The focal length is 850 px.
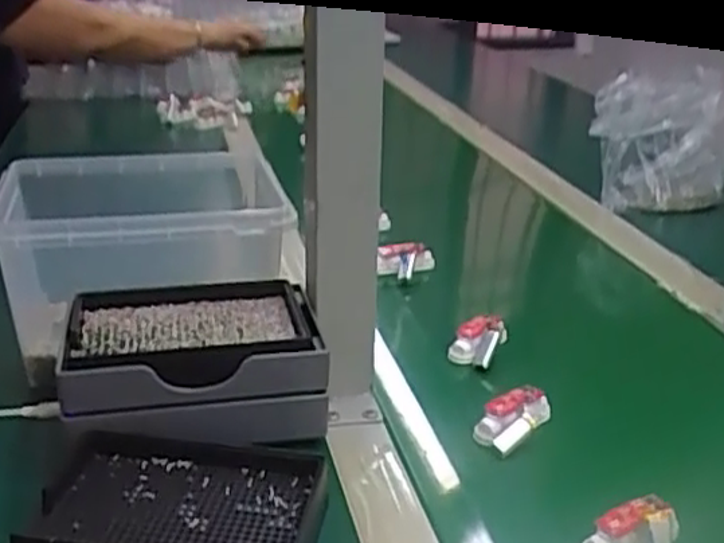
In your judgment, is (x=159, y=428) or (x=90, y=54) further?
(x=90, y=54)

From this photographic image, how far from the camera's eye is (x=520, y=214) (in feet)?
8.109

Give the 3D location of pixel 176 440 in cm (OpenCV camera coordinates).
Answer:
(-10.2, 9.3, 47.2)

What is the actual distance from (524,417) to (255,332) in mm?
176

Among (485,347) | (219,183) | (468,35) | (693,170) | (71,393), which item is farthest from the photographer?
(468,35)

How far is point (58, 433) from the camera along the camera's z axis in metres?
0.489

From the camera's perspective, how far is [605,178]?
0.986 metres

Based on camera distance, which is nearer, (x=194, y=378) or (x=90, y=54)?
(x=194, y=378)

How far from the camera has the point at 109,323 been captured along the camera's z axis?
1.766 feet

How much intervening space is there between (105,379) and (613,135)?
2.207 feet

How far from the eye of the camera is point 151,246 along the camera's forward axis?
1.775 feet

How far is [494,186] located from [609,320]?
1392 mm

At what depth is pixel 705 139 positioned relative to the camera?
94.1cm

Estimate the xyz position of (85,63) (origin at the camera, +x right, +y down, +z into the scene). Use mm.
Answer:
(-632, -474, 1956)

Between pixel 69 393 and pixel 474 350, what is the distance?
290 mm

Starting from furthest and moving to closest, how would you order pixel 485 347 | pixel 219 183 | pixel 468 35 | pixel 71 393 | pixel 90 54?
1. pixel 468 35
2. pixel 90 54
3. pixel 219 183
4. pixel 485 347
5. pixel 71 393

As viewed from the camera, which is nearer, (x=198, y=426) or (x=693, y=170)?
(x=198, y=426)

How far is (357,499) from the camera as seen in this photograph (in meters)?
0.486

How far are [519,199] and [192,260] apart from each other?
193.2 centimetres

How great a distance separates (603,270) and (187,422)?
2.209ft

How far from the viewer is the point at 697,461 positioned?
0.689 m

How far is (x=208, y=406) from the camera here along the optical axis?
48.9cm

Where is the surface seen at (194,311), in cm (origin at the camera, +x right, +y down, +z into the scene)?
(-10.8, 2.6, 55.2)
